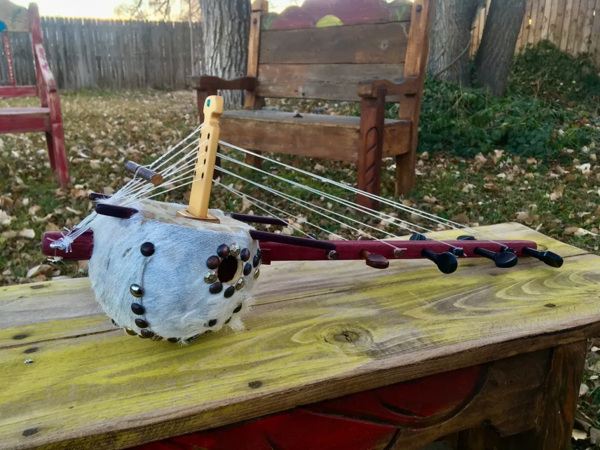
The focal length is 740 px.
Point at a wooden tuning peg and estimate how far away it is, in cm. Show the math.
Pixel: (498, 257)
Endpoints: (473, 250), (516, 263)
Apparent span = √((516 - 473)² + (263 - 250)²) = 45 px
True span ≈ 4.9 cm
Depth = focal length × true span / apparent span = 740 × 4.9 / 45 = 80.6 cm
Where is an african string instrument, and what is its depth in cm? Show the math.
Pixel: (229, 246)
Endpoints: (42, 246), (560, 257)
Apparent span = √((560 - 42)² + (257 - 246)²) = 518 px
True span ≈ 45.8 cm
Depth = focal length × true span / apparent span = 740 × 45.8 / 518 = 65.4 cm
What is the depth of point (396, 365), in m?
0.642
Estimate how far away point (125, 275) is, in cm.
61.5
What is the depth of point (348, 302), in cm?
76.1
